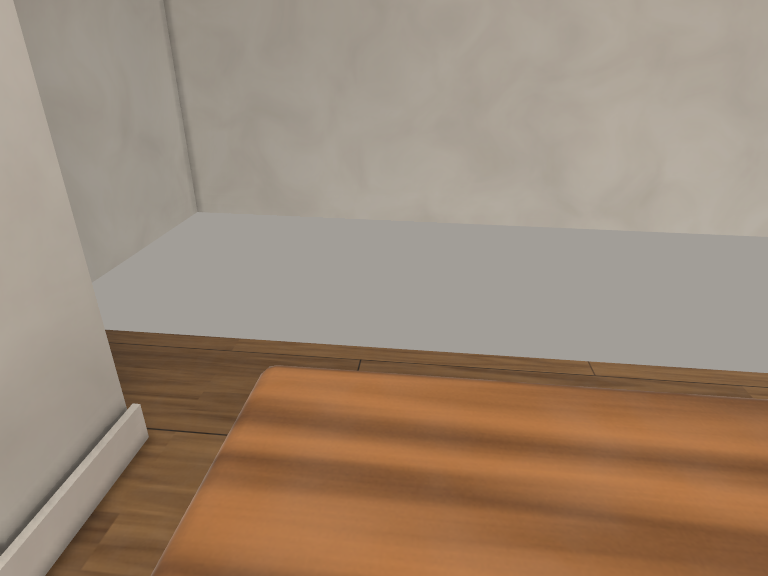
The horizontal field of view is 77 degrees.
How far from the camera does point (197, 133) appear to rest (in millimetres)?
2831

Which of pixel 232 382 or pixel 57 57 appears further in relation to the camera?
pixel 57 57

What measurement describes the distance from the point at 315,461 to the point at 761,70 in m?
3.13

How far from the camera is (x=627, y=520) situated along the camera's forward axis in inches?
7.61

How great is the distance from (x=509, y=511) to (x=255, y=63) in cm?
286.3

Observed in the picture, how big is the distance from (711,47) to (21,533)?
3.18m

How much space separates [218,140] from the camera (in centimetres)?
283.6

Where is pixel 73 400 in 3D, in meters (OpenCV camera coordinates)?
(-0.673, 0.244, 1.054)

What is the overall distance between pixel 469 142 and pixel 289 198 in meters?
1.11

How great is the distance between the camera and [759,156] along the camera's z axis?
2.59 meters

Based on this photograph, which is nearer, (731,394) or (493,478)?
(493,478)

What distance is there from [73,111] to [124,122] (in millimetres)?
334

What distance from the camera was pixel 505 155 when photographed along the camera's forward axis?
8.900 ft

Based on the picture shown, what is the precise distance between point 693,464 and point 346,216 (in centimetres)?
281.4

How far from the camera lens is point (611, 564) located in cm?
17.6

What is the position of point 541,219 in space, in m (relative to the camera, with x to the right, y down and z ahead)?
(0.923, -0.401, 2.850)

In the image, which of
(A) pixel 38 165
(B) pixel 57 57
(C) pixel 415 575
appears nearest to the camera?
(C) pixel 415 575

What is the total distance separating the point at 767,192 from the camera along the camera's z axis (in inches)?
104.74

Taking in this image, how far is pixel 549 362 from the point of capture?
1618 millimetres

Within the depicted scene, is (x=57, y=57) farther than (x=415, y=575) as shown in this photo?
Yes

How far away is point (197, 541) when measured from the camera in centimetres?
18.3

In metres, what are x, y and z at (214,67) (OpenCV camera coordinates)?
(-0.928, -1.207, 2.663)

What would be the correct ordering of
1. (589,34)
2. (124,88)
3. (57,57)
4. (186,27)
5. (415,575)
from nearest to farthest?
(415,575) < (57,57) < (124,88) < (589,34) < (186,27)
